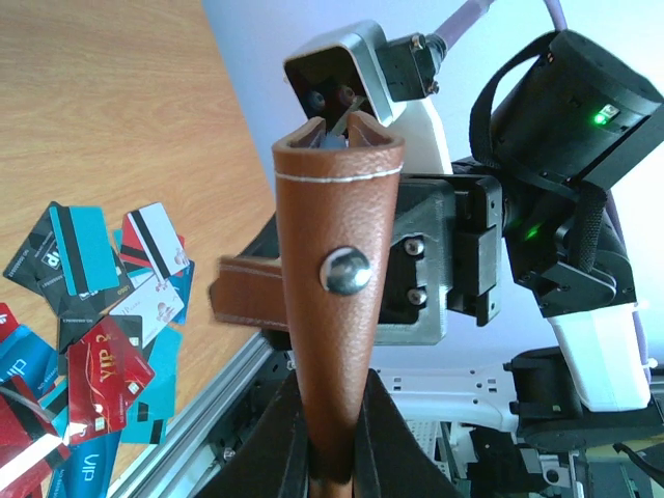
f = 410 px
> Looking from the camera, how much further away is the spot at pixel (457, 460) than the spot at pixel (238, 119)?
a) 16.8 inches
b) 25.1 inches
c) 11.2 inches
b) 25.1 inches
> Looking from the camera, how much further away is the spot at pixel (464, 446) than the spot at pixel (170, 226)?
a) 32.4 inches
b) 21.7 inches
a) 32.4 inches
> Looking from the camera, how much further away is the spot at pixel (217, 463) than the spot at pixel (18, 384)?
a) 1.4 inches
b) 3.0 inches
c) 14.4 inches
d) 6.6 inches
d) 6.6 inches
> How far does the camera sit from the spot at pixel (579, 347)?
a) 12.3 inches
b) 17.6 inches
a) 12.3 inches
> How far is the spot at pixel (238, 119) from the spot at pixel (170, 226)?
a) 17.0 inches
b) 10.6 inches
b) 10.6 inches
> Kindly provide the distance between the spot at pixel (464, 446) and the spot at pixel (18, 384).
a) 86.5 inches
b) 52.6 inches
b) 52.6 inches
> Any idea how far the spot at pixel (457, 460) is from the spot at pixel (217, 463)?
a) 80.2 inches
b) 23.1 inches
c) 43.1 inches
c) 43.1 inches
